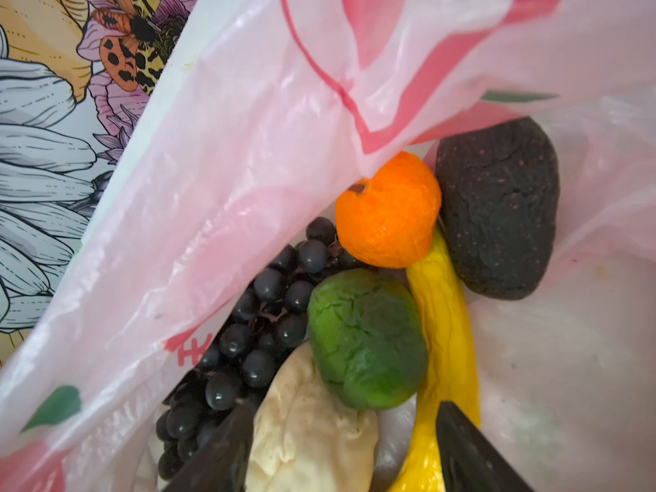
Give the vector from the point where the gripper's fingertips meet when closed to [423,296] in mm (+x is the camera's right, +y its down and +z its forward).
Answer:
(42, -31, 41)

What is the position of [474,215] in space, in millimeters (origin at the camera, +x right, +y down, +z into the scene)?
(65, -12, 118)

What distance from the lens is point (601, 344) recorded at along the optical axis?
12.0 centimetres

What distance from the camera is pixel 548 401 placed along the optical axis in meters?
0.12

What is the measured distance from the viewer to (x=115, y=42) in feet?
1.21

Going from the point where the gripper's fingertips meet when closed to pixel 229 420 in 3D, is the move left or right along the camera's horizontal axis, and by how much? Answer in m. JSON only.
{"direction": "left", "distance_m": 0.034}

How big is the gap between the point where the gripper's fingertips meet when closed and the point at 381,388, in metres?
0.02

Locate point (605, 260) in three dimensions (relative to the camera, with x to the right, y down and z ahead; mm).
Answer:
(138, 7, 127)

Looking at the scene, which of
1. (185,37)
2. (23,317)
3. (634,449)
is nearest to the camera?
(634,449)

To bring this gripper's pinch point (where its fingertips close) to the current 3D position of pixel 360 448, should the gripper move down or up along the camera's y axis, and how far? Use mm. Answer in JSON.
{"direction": "down", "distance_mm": 30}

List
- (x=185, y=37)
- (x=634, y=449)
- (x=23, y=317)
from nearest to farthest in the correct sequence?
(x=634, y=449), (x=185, y=37), (x=23, y=317)

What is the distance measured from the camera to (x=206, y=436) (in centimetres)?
14.7

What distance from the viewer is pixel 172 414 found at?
0.507ft

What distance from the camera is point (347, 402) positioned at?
0.371 ft

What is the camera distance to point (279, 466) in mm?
112

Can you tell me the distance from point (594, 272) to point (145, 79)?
0.52 meters

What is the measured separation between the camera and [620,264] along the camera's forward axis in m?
0.12

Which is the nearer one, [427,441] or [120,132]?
[427,441]

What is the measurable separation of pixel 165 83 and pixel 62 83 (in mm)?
114

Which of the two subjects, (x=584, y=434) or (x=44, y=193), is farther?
(x=44, y=193)

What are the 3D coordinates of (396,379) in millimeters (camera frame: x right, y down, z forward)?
(28, 52, 110)

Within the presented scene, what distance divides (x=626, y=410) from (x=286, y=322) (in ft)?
0.54

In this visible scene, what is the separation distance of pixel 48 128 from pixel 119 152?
6.9 centimetres

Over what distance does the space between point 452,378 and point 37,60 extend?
483 millimetres

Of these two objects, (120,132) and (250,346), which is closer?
(250,346)

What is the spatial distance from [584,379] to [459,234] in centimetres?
8.8

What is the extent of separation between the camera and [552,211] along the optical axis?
111mm
